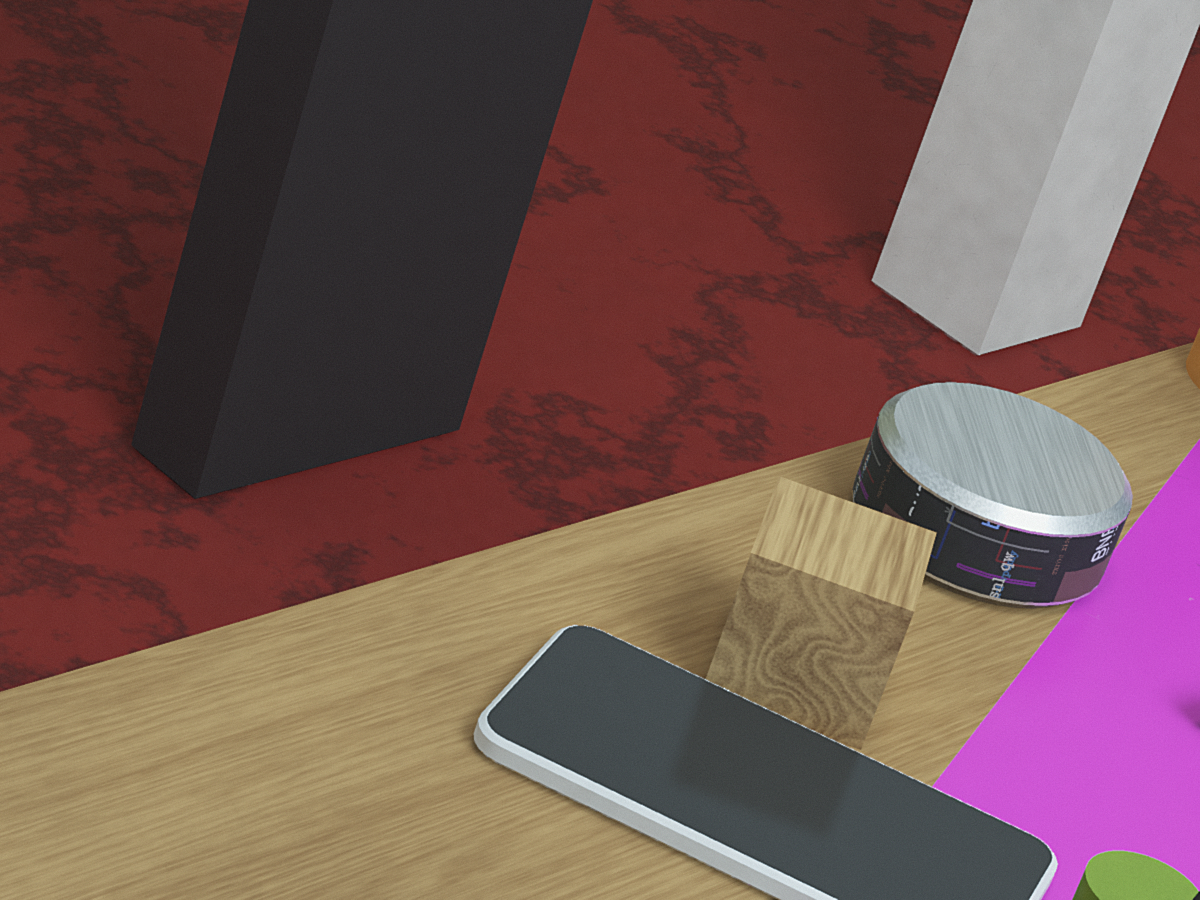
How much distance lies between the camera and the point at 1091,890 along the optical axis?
944 millimetres

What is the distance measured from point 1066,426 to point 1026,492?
2.13 inches

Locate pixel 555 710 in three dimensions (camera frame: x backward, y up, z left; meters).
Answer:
(-1.119, -0.073, 0.012)

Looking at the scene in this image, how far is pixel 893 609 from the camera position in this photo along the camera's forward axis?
114.0 centimetres

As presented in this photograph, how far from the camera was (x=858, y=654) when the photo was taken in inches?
45.23

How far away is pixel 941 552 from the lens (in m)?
1.247

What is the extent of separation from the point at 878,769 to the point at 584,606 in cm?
10.6

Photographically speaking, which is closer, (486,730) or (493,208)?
(486,730)

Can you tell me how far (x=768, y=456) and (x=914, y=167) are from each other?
0.336 meters

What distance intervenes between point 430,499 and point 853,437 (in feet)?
1.239

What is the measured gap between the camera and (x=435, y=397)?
8.681 ft

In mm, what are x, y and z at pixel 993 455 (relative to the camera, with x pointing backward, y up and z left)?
(-1265, -2, -124)

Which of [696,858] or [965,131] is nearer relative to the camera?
[696,858]

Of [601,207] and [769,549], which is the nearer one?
[769,549]

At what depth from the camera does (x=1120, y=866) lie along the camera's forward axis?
0.956 m

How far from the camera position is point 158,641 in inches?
93.60

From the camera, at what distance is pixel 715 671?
1.161 meters
